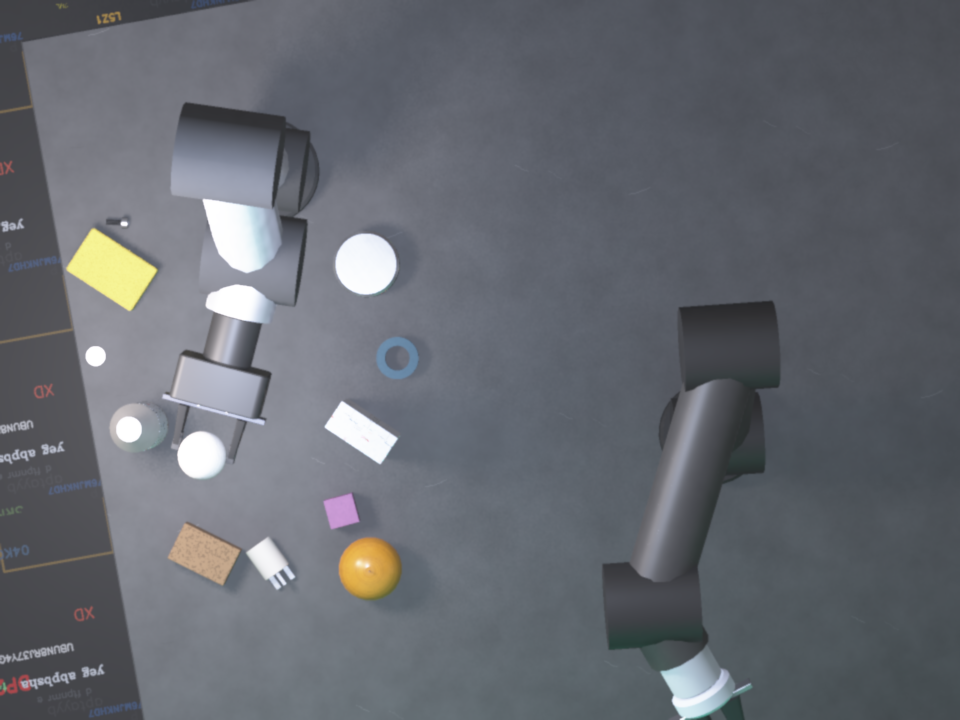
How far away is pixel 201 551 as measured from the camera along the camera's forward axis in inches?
155.50

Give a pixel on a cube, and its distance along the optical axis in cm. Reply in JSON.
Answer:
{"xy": [341, 510], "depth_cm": 394.8}

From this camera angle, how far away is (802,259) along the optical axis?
3983mm

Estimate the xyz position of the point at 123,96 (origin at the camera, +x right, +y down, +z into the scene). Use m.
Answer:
(-0.459, -0.340, 3.982)

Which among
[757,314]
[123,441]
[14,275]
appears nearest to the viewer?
[757,314]

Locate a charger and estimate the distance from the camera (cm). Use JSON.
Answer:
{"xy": [269, 561], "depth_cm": 395.3}

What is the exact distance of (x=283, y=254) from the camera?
3538mm

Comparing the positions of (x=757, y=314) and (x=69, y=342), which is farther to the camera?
(x=69, y=342)

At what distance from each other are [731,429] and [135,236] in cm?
87.4

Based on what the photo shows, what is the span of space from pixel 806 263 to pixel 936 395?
23.9 cm

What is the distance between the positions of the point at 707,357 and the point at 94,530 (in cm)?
149.6

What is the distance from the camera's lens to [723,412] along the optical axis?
356.2 cm

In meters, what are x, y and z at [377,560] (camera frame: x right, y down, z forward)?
(-0.130, 0.254, 3.914)

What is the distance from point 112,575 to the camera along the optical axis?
4.741 metres

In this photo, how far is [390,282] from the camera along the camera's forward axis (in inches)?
155.49

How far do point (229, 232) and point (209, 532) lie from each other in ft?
2.082

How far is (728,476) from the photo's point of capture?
395.0cm

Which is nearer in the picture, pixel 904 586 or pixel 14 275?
pixel 904 586

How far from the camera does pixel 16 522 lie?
474.1cm
